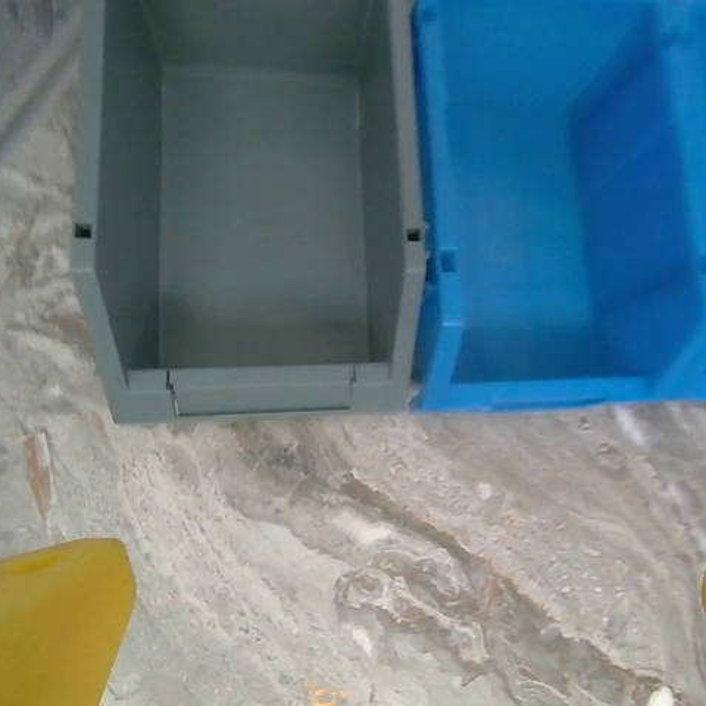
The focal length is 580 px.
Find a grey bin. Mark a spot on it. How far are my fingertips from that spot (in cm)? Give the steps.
Where the fingertips would meet: at (416, 571), depth ≈ 9.3 cm
Grey bin: at (249, 249), depth ≈ 37.0 cm
Forward = object depth - fingertip depth = 37.0 - 9.3 = 27.7 cm
Right of the fingertips ≈ -10.4 cm
Down from the fingertips ≈ -10.2 cm
Straight-line distance = sqrt(forward^2 + right^2 + down^2) = sqrt(27.7^2 + (-10.4)^2 + (-10.2)^2) = 31.3 cm
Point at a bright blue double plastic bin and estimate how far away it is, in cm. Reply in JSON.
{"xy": [647, 169], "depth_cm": 34.1}
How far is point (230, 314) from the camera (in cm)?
36.0
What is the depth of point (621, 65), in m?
0.362
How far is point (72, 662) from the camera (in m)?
0.079
